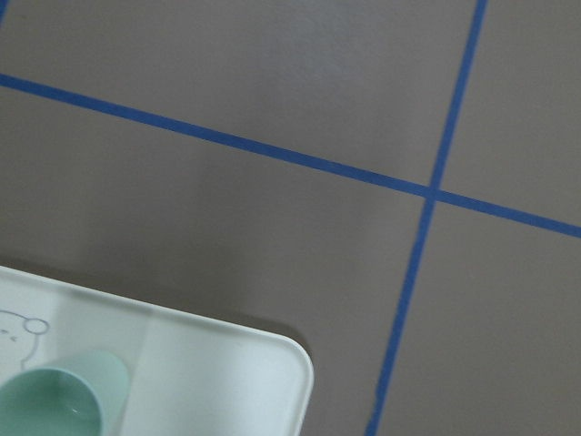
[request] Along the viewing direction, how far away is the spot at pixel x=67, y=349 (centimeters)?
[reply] approximately 33.9 centimeters
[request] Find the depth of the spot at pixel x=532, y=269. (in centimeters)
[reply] approximately 37.6 centimeters
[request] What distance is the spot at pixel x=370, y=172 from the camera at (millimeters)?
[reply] approximately 368 millimeters
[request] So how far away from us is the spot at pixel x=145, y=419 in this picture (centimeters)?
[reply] approximately 34.2 centimeters
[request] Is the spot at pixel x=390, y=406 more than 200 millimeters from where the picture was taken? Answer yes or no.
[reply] yes
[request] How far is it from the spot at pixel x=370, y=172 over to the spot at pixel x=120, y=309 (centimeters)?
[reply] approximately 24.0 centimeters
